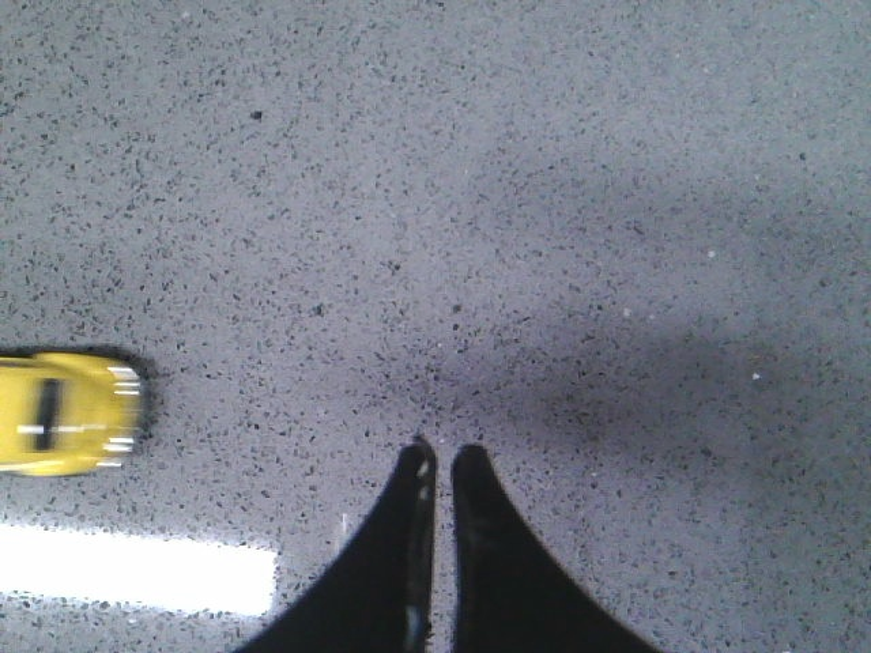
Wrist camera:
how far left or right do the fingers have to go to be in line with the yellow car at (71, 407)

13.5 cm left.

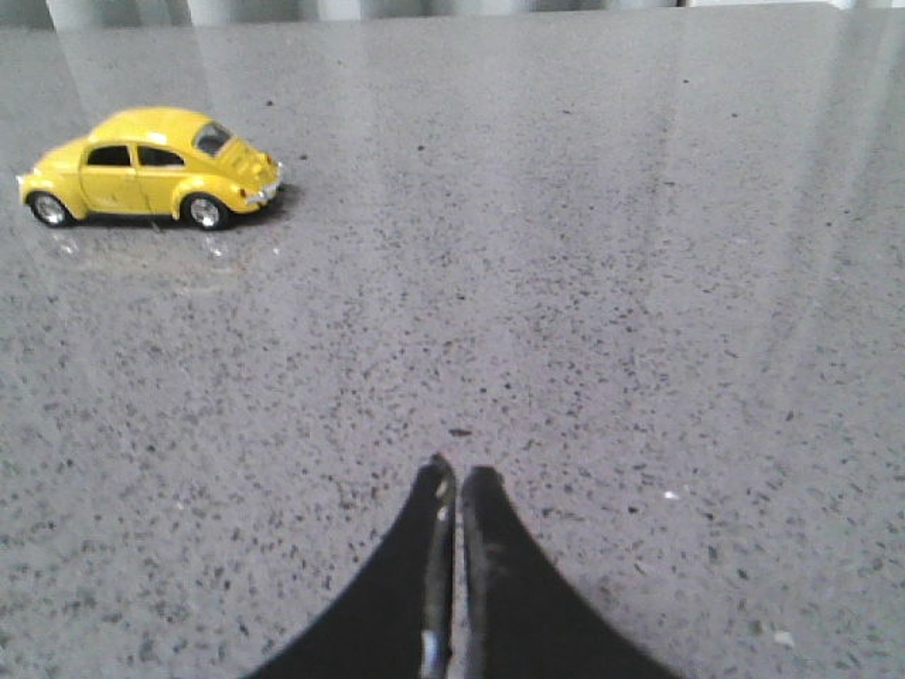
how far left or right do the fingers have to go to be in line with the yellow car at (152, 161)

12.3 cm left.

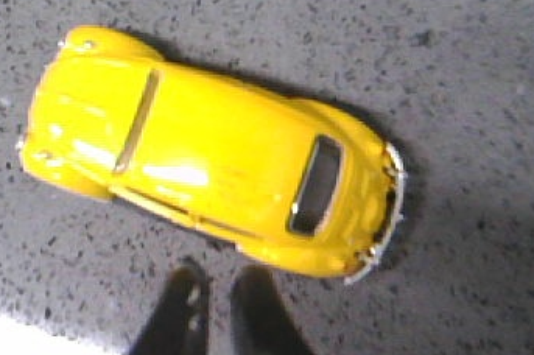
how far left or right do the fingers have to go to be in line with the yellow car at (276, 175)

1.7 cm right.

